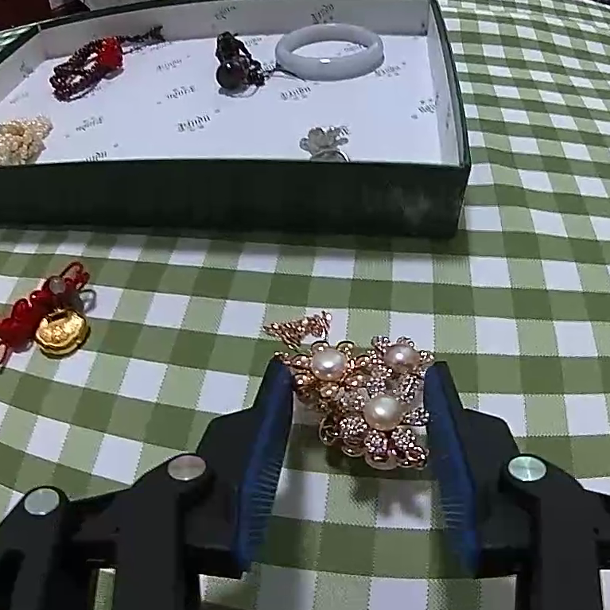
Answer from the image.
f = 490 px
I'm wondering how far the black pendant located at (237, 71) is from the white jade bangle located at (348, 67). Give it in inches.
Roughly 2.6 in.
